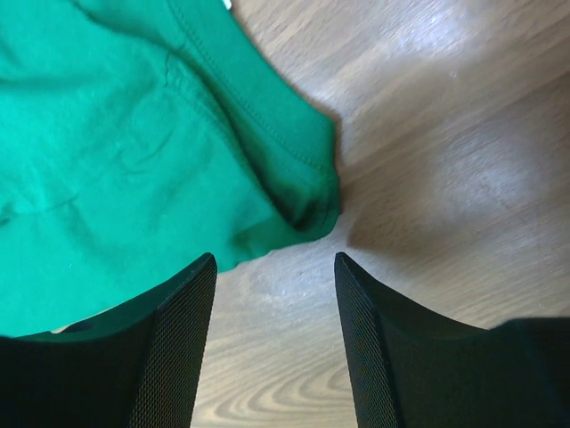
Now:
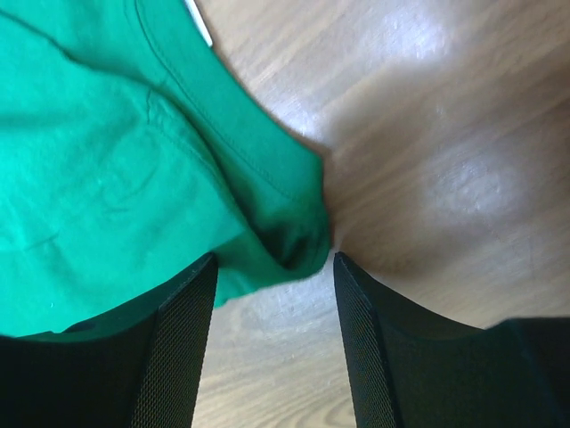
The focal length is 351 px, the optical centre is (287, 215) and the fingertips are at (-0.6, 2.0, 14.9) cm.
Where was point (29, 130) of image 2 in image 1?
[53, 92]
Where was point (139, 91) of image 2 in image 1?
[158, 54]
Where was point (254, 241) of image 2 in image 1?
[266, 203]
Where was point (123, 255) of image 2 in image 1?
[138, 216]
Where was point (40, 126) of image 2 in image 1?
[63, 88]
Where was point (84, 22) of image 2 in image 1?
out of view
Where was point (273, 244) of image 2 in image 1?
[285, 206]
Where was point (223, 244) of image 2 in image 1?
[235, 207]
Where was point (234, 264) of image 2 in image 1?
[246, 228]
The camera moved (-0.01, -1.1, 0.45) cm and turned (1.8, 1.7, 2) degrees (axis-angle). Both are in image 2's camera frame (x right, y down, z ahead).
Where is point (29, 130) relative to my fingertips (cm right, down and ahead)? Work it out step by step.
Same point in image 1: (53, 92)
Lens distortion: small
Without the rotation = (53, 92) rotated by (-1.8, -1.7, -2) degrees = (36, 110)
Shift in y = 110 - 130 = -20 px
Pixels from centre = 110 - 215 = -105 px
Depth = (focal length * move down - pixels from centre * move ahead) / shift = (351 * (-1.1) - (-105) * 0.45) / (-20) = (-386.1 - (-47.25)) / (-20) = -338.85 / (-20) = 16.9 cm
Right of the camera ≈ -12.6 cm
Down from the camera ≈ -4.2 cm
Offset = (right, down, depth) - fingertips = (-12.6, -4.2, 16.9) - (-0.6, 2.0, 14.9) = (-12.0, -6.2, 2.0) cm
Between the fingers? no
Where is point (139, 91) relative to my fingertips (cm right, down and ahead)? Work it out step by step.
Same point in image 1: (158, 54)
Lens distortion: small
Without the rotation = (158, 54) rotated by (-1.8, -1.7, -2) degrees = (143, 70)
Shift in y = 70 - 91 = -21 px
Pixels from centre = 70 - 215 = -145 px
Depth = (focal length * move down - pixels from centre * move ahead) / shift = (351 * (-1.1) - (-145) * 0.45) / (-21) = (-386.1 - (-65.25)) / (-21) = -320.85 / (-21) = 15.3 cm
Right of the camera = (x - centre x) * depth / focal length = (139 - 287) * 15.3 / 351 = -6.5 cm
Down from the camera = (y - centre y) * depth / focal length = (91 - 215) * 15.3 / 351 = -5.4 cm
Offset = (right, down, depth) - fingertips = (-6.5, -5.4, 15.3) - (-0.6, 2.0, 14.9) = (-5.9, -7.4, 0.4) cm
Between the fingers? no
